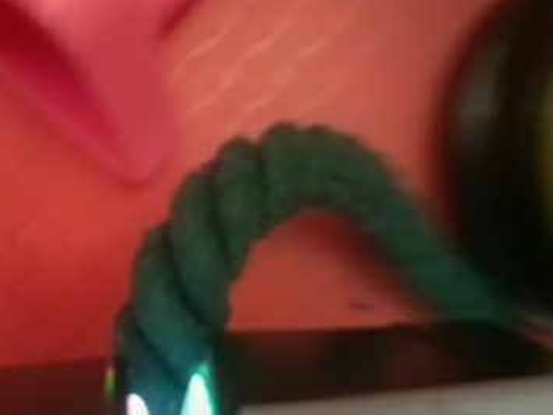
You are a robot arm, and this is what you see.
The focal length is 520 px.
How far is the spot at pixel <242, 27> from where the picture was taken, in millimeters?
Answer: roughly 114 millimeters
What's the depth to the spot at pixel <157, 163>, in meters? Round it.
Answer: roughly 0.11 meters
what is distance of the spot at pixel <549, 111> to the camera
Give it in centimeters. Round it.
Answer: roughly 10 centimeters
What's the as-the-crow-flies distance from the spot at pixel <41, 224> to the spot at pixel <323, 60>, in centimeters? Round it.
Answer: roughly 7 centimeters
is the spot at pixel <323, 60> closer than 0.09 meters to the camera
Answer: no
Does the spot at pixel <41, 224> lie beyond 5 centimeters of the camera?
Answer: yes
